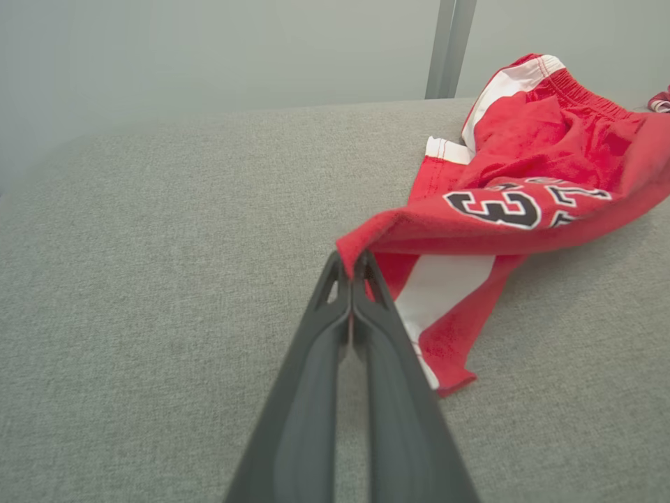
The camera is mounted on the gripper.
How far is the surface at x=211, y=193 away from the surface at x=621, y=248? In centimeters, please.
The Euclidean distance from the surface at x=211, y=193 to the surface at x=621, y=248 measures 31 centimeters.
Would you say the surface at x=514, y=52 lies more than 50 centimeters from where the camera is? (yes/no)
Yes.
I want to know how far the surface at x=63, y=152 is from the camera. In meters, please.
In camera coordinates, the surface at x=63, y=152 has a depth of 0.36 meters.
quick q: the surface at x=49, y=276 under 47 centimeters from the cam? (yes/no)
Yes.
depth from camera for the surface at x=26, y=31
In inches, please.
From the viewpoint of this photo, the surface at x=26, y=31 is 21 inches away.
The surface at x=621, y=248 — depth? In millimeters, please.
The surface at x=621, y=248 sits 233 millimeters from the camera.
